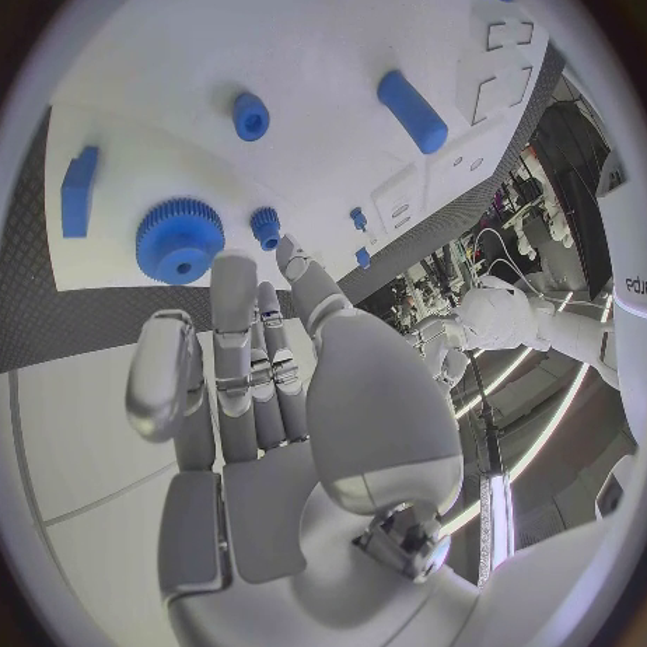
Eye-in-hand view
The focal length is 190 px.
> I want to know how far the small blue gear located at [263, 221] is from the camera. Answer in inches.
5.0
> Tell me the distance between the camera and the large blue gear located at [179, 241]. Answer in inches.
3.4
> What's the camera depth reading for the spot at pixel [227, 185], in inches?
3.7
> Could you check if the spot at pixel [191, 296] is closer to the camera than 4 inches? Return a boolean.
False
